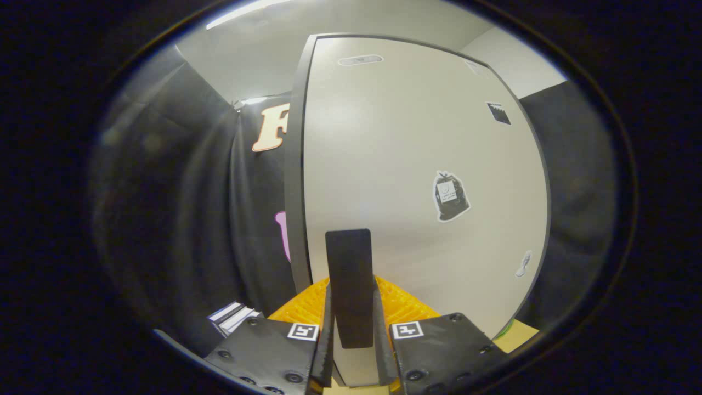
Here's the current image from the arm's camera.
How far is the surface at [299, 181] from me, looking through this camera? About 15.1 cm
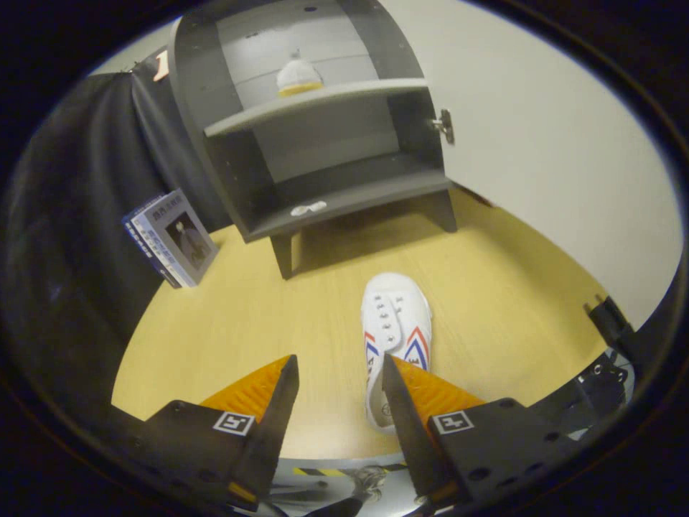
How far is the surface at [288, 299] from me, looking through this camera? About 40.8 cm
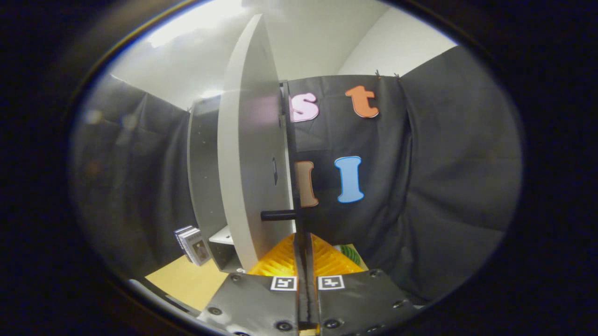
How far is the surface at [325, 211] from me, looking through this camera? About 96.2 cm
